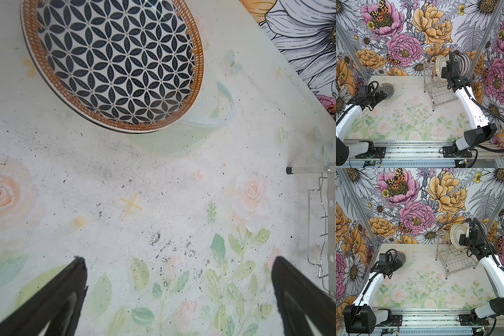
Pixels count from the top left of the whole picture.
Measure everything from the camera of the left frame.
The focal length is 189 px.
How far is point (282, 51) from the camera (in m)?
0.46
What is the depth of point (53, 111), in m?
0.22
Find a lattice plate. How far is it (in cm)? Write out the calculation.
Position in the image: (110, 60)
Edges: (39, 66), (202, 66)
Size in the image = 202 − 39 = 163 px
Actual size ≈ 18.9 cm
Depth = focal length × actual size ÷ size in the image = 189 × 18.9 ÷ 163 = 21.9 cm
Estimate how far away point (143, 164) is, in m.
0.27
